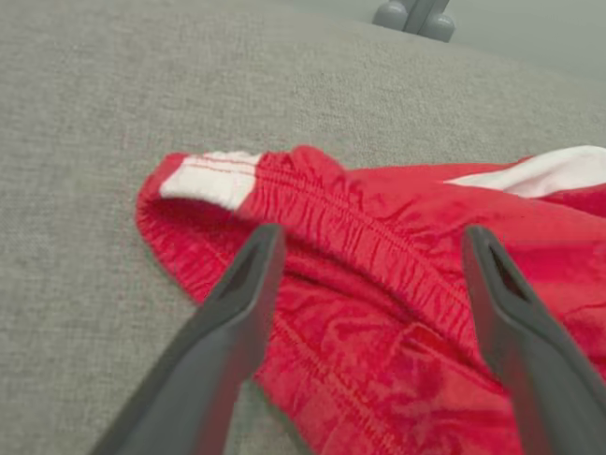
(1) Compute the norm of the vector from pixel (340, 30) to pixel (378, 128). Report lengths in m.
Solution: Close to 0.090m.
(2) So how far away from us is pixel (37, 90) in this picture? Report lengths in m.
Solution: 0.183m from the camera.
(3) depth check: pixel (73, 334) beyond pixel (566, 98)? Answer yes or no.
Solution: No
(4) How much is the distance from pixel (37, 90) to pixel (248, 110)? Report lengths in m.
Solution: Straight line: 0.080m.
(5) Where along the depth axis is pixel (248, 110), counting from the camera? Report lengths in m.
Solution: Roughly 0.200m from the viewpoint.
